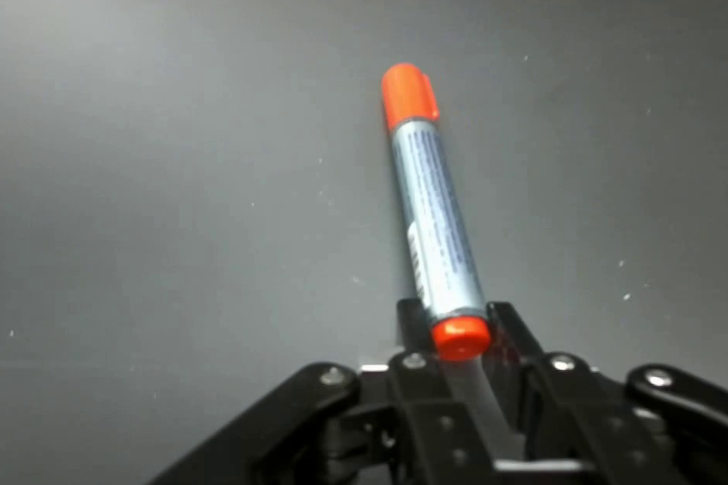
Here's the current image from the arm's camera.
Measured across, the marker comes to 19 millimeters.
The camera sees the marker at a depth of 186 millimeters.
